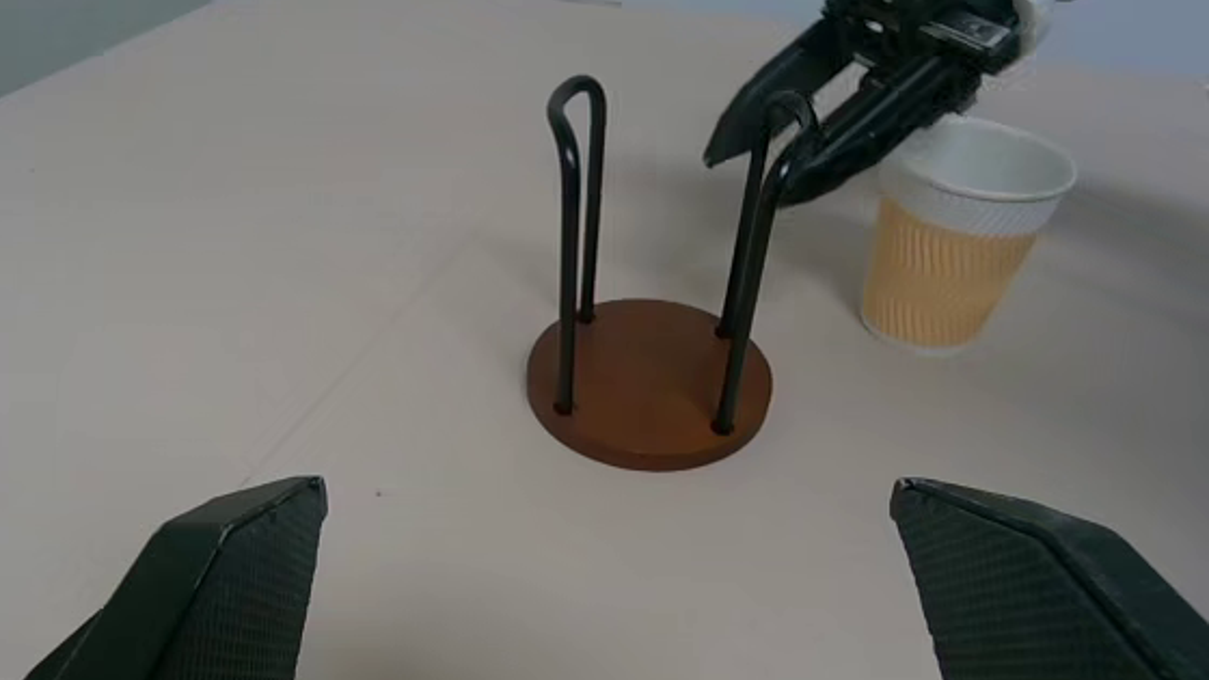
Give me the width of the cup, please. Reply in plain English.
About 6.3 cm, judging by the image.
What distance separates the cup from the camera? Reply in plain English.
Roughly 32.1 cm from the viewpoint.
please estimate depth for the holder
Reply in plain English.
I'd estimate 35.8 cm.
